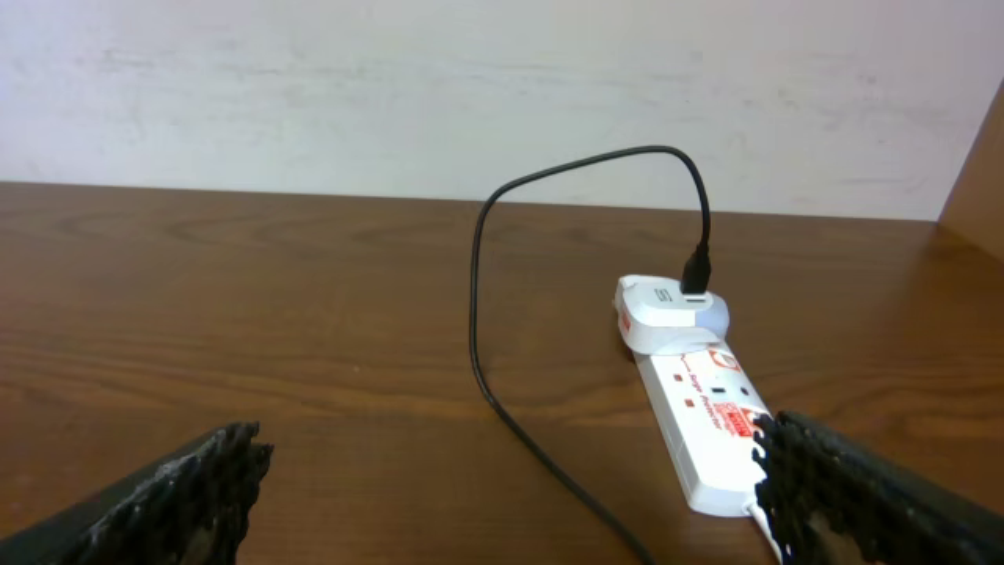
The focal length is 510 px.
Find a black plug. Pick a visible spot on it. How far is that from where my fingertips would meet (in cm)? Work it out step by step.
Where the fingertips would meet: pixel (496, 467), depth ≈ 9.5 cm
Black plug: pixel (695, 280), depth ≈ 34.9 cm
Ahead = object depth - fingertip depth = 34.9 - 9.5 = 25.4 cm
Right of the fingertips ≈ 13.6 cm
Down from the fingertips ≈ -3.5 cm
Total distance = sqrt(ahead^2 + right^2 + down^2) = sqrt(25.4^2 + 13.6^2 + (-3.5)^2) = 29.0 cm
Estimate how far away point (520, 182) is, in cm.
59.1
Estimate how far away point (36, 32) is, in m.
0.525
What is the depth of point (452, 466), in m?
0.291
